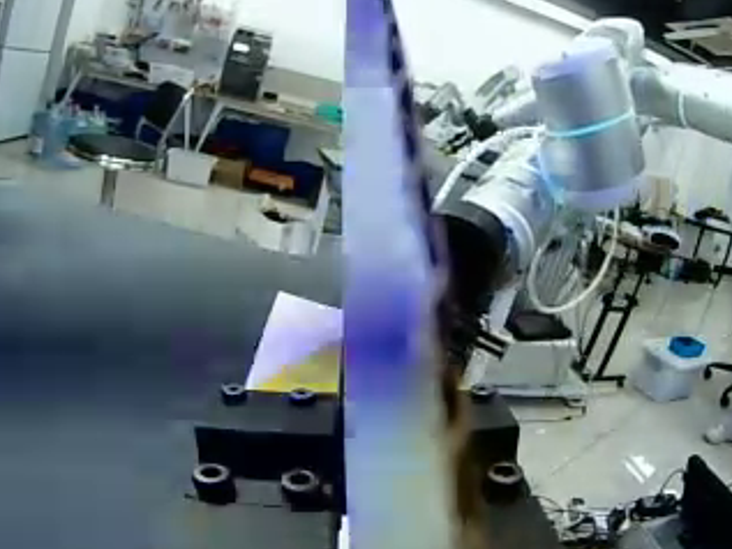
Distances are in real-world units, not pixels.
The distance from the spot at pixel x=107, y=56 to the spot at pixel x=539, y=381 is 4.4 m.
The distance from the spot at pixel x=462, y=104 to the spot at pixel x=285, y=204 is 2.4 m.
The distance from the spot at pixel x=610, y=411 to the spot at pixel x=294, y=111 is 3.6 m.
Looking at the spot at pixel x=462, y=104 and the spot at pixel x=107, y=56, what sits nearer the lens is the spot at pixel x=462, y=104.
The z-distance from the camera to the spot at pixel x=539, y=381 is 1.9 m.
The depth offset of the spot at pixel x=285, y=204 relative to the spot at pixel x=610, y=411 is 2.2 m.
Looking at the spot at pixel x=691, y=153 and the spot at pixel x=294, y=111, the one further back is the spot at pixel x=691, y=153.
